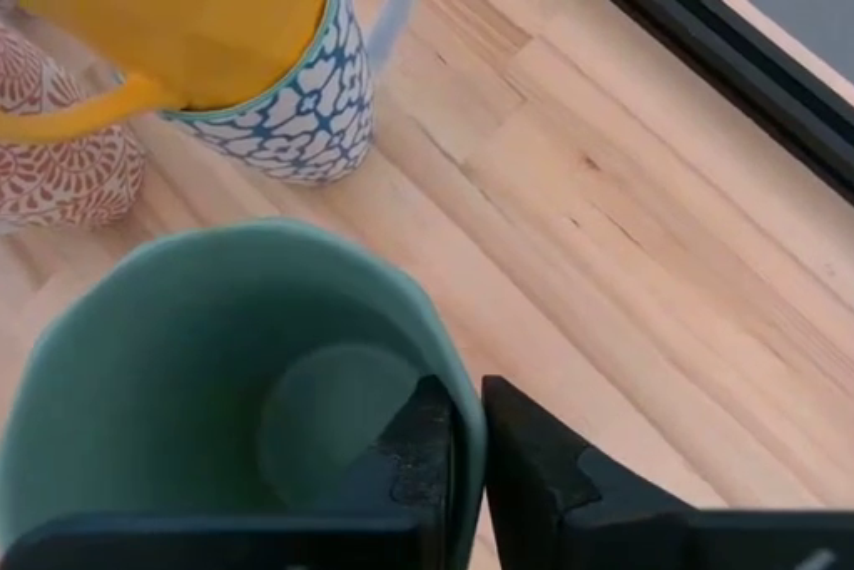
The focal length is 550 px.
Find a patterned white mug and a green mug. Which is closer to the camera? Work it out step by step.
Patterned white mug: pixel (296, 132), depth ≈ 20.4 cm
Green mug: pixel (223, 375), depth ≈ 14.4 cm
Depths: 14.4 < 20.4
Closer to the camera: green mug
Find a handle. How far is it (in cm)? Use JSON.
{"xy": [4, 126], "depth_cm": 12.6}
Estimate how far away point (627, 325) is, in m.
0.254
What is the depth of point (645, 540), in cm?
4.5
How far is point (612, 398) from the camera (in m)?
0.252
